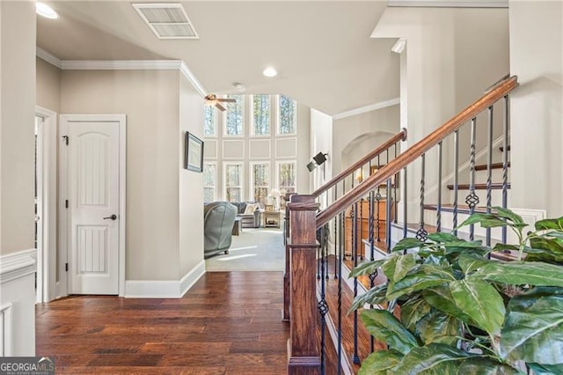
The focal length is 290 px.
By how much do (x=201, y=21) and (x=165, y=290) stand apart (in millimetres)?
2717

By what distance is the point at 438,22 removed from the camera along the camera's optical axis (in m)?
2.60

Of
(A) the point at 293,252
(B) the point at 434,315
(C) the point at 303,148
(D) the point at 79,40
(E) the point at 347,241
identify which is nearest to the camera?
(B) the point at 434,315

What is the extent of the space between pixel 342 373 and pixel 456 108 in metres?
2.38

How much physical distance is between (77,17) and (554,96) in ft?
11.0

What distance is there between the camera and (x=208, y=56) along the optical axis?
120 inches

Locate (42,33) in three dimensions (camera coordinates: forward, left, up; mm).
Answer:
(2631, 2200, 1414)

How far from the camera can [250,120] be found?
10.6 metres

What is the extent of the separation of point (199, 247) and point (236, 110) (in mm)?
7783

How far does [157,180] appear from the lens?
10.6 ft

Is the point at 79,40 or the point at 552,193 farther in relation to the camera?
the point at 79,40

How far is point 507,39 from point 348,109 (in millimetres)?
2750

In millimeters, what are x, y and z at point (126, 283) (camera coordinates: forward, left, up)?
(3172, 1725, -1060)

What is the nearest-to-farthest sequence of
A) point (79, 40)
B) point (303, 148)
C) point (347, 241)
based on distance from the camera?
point (79, 40) < point (347, 241) < point (303, 148)

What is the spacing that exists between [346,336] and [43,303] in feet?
10.3

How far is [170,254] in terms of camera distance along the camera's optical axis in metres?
3.19

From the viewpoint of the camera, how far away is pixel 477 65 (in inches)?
104

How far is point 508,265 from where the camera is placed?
0.66m

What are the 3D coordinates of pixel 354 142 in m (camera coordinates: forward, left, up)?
(5.54, -1.42, 0.88)

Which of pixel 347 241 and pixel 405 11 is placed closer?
pixel 405 11

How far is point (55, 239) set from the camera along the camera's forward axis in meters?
3.13

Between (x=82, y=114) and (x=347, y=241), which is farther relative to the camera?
(x=347, y=241)

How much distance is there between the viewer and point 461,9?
101 inches
